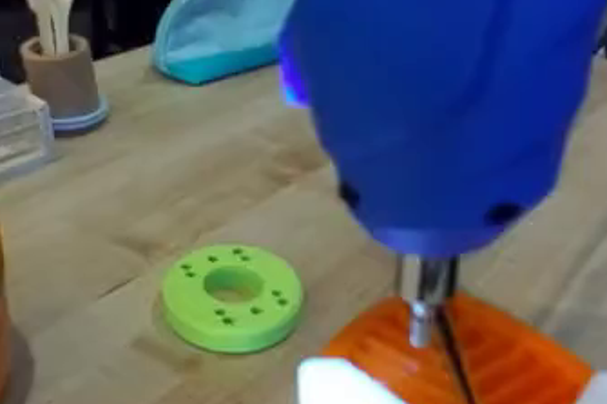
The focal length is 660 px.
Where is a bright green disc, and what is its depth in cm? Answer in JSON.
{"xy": [232, 292], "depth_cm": 43.1}
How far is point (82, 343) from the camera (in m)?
0.39
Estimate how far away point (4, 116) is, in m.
0.52
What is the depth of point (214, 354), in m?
0.39
